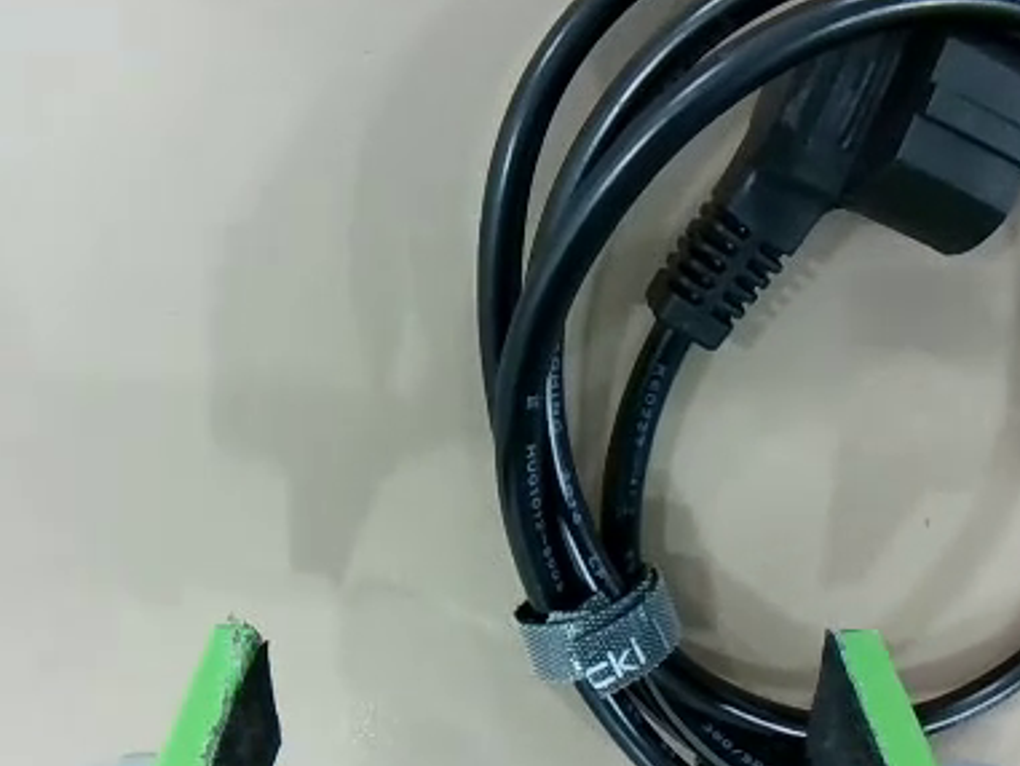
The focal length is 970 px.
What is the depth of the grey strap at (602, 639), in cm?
15.6
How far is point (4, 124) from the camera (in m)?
0.150
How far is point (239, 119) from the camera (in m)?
0.149
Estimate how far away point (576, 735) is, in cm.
17.2
